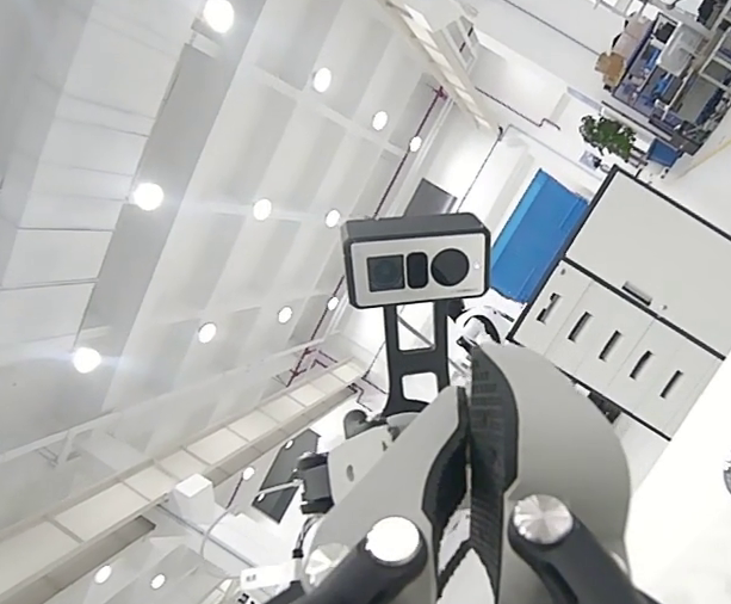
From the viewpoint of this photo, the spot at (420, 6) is 497 cm away.
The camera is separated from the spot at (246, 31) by 430 cm.
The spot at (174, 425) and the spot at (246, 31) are 338 cm apart.
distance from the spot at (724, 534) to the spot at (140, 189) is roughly 433 cm
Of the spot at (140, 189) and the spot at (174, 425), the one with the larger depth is the spot at (174, 425).
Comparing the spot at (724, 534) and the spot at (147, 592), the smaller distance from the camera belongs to the spot at (724, 534).
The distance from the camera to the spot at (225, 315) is 550 cm.
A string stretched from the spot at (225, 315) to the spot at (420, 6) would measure 311 cm.
